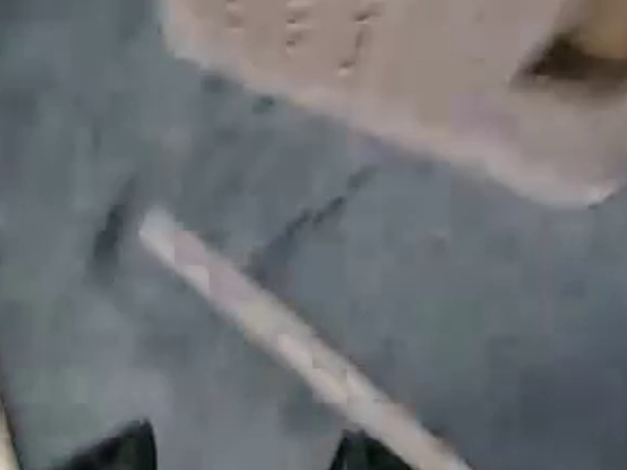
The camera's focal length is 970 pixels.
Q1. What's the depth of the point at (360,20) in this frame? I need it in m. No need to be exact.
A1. About 0.24 m

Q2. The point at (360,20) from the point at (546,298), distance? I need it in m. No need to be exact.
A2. About 0.10 m

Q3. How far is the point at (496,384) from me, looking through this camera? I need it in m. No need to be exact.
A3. About 0.28 m

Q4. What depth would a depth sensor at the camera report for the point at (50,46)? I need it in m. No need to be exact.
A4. About 0.29 m

